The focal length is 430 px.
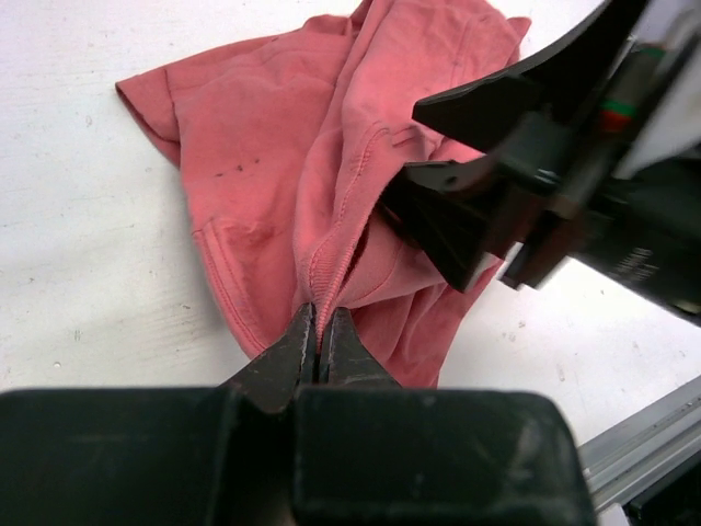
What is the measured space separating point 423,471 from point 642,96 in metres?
0.14

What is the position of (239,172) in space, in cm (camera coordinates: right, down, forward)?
(-7.1, -6.5, 29.5)

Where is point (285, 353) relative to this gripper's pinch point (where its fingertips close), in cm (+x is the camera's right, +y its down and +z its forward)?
(-0.8, 0.3, -5.0)

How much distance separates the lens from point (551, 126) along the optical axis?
0.13m

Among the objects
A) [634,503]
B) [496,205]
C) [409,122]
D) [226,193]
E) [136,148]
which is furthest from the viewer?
[634,503]

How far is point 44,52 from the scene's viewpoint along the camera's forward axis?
12.13 inches

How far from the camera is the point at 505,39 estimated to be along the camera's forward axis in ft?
1.09

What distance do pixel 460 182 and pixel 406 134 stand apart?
114mm

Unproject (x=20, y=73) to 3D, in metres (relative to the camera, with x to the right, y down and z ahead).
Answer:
(-0.226, -0.136, 0.299)

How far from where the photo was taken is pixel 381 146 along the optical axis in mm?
207

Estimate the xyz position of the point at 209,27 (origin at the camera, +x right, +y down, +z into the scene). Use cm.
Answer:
(-11.0, -19.8, 35.3)

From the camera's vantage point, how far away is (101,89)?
0.31 m

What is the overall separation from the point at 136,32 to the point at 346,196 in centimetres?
26.4

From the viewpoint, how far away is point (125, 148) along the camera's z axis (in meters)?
0.31

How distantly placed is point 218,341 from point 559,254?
0.22 metres

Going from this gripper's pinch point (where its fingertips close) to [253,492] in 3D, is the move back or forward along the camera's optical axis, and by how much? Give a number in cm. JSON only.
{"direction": "back", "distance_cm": 9.8}

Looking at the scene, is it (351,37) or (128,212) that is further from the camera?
(351,37)

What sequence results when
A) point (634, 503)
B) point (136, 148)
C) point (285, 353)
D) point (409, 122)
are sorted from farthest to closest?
point (634, 503) > point (136, 148) > point (409, 122) > point (285, 353)

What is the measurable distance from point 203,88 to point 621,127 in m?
0.28

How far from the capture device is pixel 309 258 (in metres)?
0.17

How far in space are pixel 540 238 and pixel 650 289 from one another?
4.1 cm

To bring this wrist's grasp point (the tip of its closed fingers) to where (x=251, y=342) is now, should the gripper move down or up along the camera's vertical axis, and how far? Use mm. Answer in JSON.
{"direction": "down", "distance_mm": 25}

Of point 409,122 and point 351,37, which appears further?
point 351,37

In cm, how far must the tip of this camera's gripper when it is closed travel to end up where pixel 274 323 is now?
11.1

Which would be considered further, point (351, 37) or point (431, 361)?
point (351, 37)

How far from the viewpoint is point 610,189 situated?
5.16 inches

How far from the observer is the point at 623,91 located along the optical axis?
0.12 m
